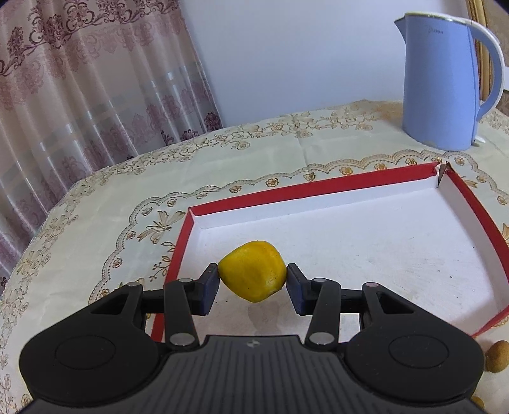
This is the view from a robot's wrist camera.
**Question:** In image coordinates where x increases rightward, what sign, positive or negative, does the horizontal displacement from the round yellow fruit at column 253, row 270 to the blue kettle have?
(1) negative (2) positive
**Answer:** (2) positive

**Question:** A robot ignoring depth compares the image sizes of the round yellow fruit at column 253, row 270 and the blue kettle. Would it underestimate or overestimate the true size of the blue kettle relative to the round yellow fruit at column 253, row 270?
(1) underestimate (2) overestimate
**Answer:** (1) underestimate

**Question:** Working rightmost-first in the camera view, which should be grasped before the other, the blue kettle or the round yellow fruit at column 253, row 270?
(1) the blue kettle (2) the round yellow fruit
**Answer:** (1) the blue kettle

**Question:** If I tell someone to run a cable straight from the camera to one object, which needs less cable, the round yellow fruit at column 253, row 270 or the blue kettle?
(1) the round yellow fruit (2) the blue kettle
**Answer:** (1) the round yellow fruit

